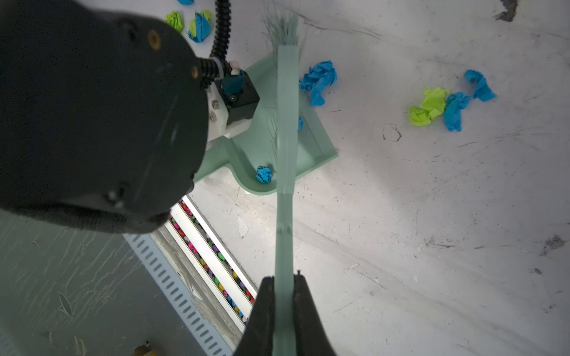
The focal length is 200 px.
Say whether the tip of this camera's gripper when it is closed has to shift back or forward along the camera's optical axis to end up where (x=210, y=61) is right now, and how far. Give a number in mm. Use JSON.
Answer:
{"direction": "forward", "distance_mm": 34}

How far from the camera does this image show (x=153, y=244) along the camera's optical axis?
0.31 meters

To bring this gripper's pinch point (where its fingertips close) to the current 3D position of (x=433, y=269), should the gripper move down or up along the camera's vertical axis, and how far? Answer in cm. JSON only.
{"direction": "down", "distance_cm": 6.4}

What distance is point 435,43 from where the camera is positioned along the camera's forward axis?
23.1cm

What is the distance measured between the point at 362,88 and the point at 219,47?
18.1 cm

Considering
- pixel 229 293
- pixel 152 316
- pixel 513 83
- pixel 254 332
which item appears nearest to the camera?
pixel 254 332

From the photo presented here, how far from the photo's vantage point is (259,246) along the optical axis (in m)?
0.28

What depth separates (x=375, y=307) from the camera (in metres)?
0.27

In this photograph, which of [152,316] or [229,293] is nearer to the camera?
[229,293]

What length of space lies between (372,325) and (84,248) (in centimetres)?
45.9

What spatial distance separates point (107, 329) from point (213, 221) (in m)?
0.27

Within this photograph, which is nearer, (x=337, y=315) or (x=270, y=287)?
(x=270, y=287)

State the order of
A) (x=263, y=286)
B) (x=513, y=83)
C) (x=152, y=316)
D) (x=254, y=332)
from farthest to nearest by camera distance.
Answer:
(x=152, y=316)
(x=513, y=83)
(x=263, y=286)
(x=254, y=332)

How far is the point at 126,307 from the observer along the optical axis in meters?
0.33

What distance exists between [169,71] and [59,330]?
21.53 inches

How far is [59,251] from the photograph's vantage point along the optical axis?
34.2cm

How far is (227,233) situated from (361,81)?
0.26 meters

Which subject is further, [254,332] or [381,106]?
[381,106]

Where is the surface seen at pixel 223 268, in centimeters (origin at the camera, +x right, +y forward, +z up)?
(-8.7, 29.9, -13.5)

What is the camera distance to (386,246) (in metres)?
0.26

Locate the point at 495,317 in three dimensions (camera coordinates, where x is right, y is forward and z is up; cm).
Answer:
(26.1, 24.4, -16.6)

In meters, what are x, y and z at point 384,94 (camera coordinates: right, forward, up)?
(0.125, 0.243, 0.088)

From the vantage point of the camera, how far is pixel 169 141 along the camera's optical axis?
73mm

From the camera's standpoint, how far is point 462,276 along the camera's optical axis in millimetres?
246

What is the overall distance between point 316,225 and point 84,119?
254 millimetres

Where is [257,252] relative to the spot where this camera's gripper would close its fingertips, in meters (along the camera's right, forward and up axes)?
(-0.034, 0.190, -0.056)

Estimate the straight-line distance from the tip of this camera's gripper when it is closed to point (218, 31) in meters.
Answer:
0.15
